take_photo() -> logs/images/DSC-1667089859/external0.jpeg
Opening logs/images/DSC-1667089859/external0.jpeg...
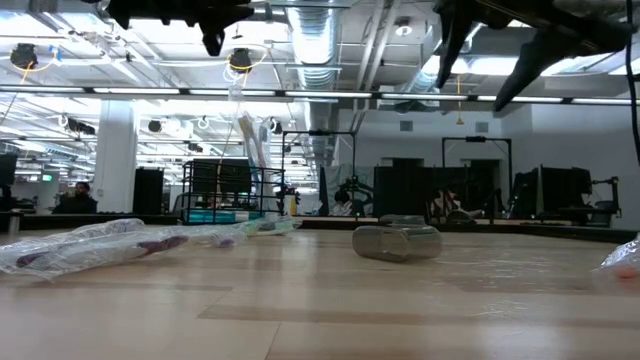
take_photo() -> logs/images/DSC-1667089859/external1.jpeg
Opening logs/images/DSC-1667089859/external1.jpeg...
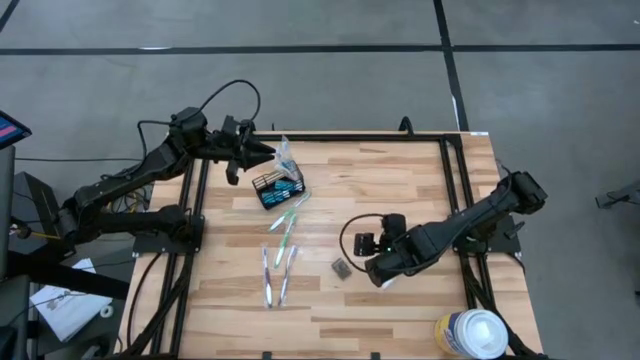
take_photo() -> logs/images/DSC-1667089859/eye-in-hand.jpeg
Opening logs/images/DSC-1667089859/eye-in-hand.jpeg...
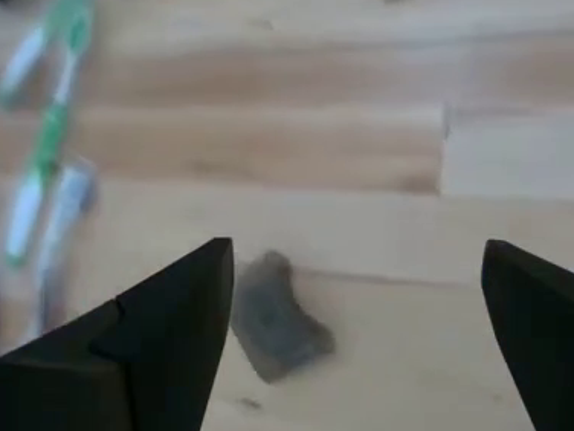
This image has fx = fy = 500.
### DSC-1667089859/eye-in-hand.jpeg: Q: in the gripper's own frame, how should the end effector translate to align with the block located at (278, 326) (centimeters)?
left 2.9 / down 11.5

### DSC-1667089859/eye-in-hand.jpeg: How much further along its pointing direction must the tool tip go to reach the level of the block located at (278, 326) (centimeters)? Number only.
12.6

